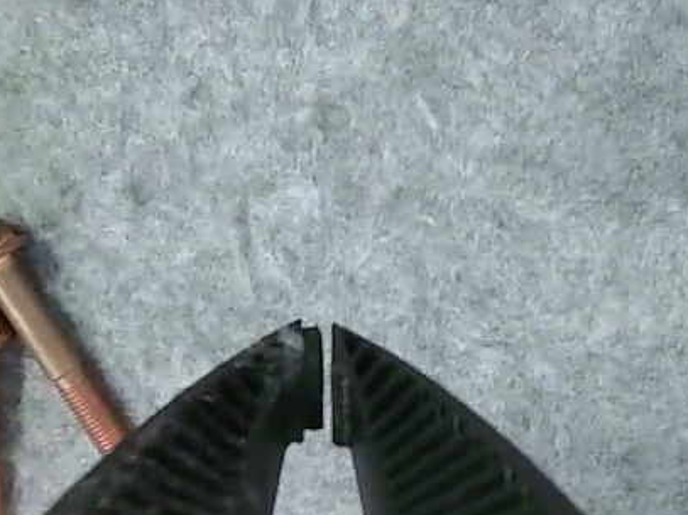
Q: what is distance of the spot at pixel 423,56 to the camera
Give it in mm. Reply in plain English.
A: Measured from the camera, the spot at pixel 423,56 is 201 mm away.
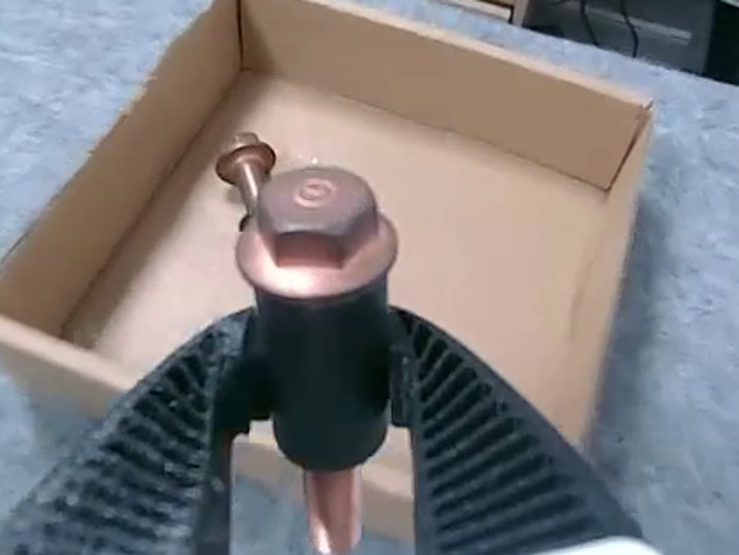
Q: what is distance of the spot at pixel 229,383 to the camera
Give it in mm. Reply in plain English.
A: Measured from the camera, the spot at pixel 229,383 is 114 mm away.
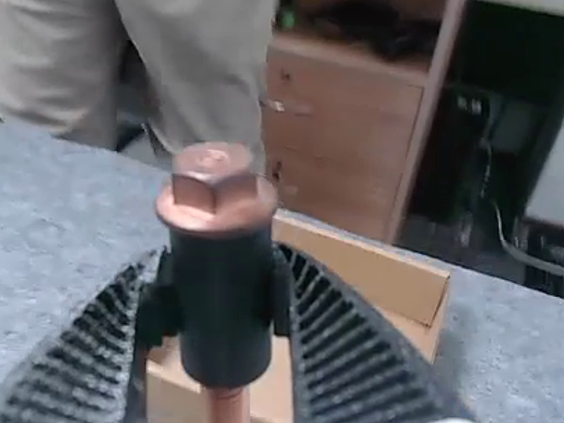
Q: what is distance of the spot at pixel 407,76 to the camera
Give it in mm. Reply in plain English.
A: Measured from the camera, the spot at pixel 407,76 is 1034 mm away.
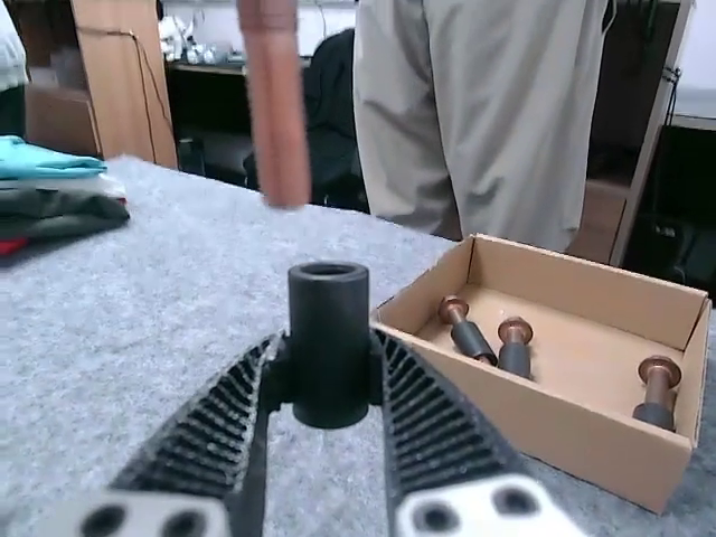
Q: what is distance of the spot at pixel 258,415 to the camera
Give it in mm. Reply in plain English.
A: Measured from the camera, the spot at pixel 258,415 is 101 mm away.
